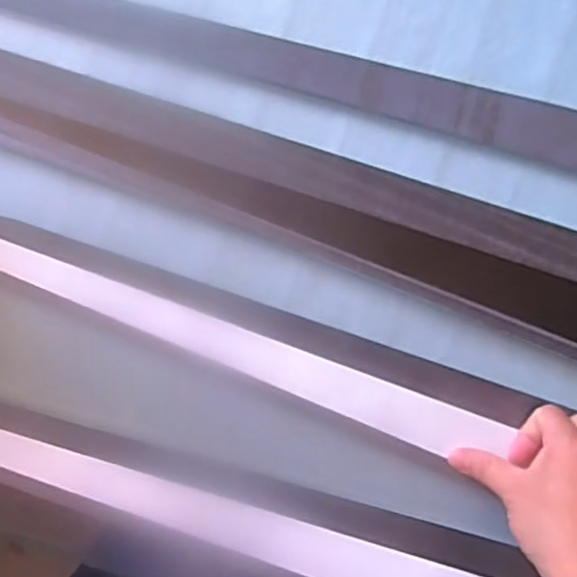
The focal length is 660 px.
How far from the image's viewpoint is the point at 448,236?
1.649 ft

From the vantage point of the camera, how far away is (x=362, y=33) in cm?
51.7

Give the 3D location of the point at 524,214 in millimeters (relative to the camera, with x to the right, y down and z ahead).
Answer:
(175, -57, 529)

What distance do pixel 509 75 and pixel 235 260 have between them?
0.832 feet

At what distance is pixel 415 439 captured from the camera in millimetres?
506

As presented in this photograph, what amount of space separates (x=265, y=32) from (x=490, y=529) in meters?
0.398

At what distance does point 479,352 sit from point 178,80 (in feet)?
0.990

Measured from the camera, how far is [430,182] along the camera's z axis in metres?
0.519

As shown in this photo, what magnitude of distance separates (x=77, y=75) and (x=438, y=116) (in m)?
0.270

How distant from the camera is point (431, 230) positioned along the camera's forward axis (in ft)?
1.646

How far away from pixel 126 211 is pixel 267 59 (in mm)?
159

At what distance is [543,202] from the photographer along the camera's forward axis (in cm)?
53.3

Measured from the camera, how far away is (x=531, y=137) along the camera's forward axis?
20.72 inches

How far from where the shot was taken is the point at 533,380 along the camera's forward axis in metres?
0.507

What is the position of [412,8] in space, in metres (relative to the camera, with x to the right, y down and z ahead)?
(0.090, -0.215, 0.524)

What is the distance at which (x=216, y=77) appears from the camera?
1.632ft

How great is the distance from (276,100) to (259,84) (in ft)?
0.061

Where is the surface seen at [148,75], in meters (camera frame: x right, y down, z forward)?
(-0.108, -0.159, 0.485)
